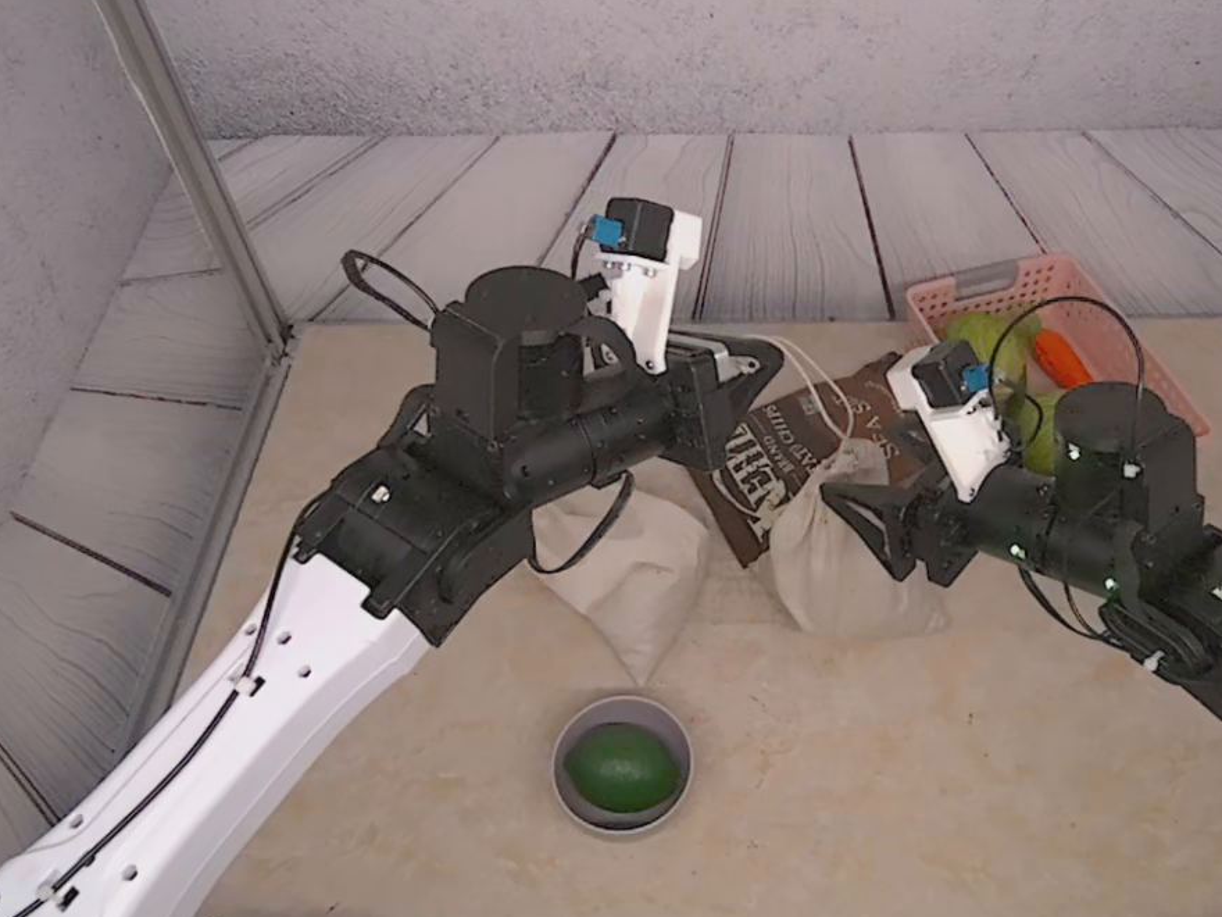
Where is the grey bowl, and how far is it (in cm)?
(628, 764), 82.7 cm
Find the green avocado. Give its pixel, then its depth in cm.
(628, 767), 82.7 cm
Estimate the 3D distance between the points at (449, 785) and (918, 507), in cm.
50.7
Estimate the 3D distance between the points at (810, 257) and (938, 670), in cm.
48.3
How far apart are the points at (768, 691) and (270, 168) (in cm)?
74.7
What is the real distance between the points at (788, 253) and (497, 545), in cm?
76.8
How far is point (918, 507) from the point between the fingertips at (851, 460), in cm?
10.2
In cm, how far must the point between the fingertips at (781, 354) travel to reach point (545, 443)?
17.9
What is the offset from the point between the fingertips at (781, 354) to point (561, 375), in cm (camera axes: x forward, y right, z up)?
-15.3, -11.3, -1.6
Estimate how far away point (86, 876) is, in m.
0.398
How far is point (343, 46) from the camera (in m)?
1.006
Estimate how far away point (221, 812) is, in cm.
41.4
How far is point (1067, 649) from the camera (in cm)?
96.4
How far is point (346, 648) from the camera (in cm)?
44.1
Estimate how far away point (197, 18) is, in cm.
98.2
